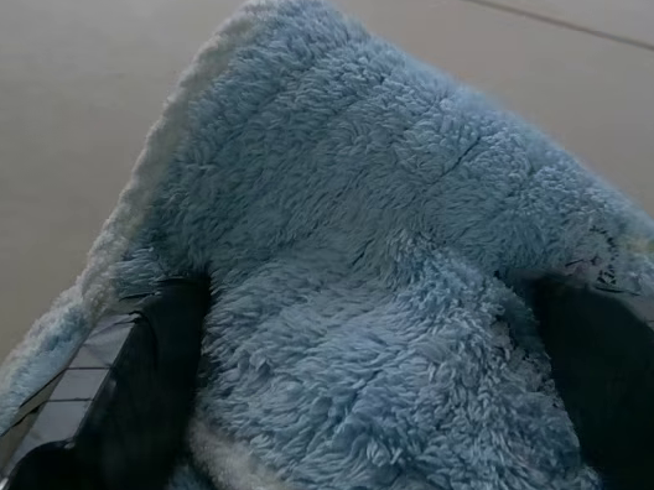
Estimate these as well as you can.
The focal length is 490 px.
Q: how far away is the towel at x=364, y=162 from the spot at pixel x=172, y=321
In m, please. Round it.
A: ~0.05 metres.
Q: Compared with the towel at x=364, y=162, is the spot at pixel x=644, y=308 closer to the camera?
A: Yes.
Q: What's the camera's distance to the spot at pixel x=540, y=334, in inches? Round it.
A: ~4 inches.
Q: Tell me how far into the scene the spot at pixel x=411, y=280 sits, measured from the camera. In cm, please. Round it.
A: ~9 centimetres.
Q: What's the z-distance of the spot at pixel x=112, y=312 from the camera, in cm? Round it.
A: ~8 centimetres.
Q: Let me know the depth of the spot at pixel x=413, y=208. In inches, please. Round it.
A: ~4 inches.
